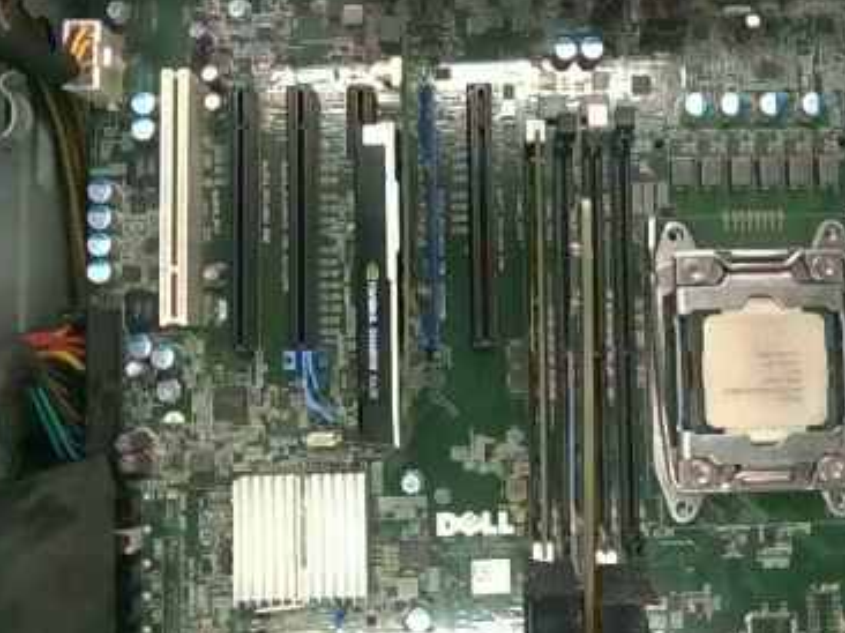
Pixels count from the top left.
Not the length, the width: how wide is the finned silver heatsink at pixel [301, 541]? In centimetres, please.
4.3 centimetres
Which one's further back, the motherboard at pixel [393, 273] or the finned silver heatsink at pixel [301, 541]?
The finned silver heatsink
